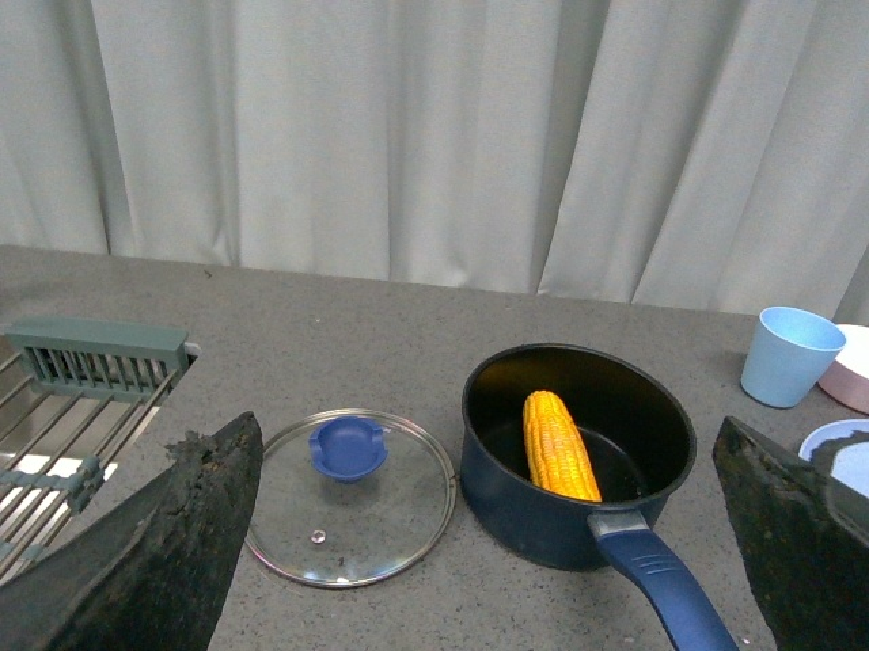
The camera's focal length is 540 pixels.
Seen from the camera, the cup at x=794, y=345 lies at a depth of 509 mm.
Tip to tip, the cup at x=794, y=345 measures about 104 mm.
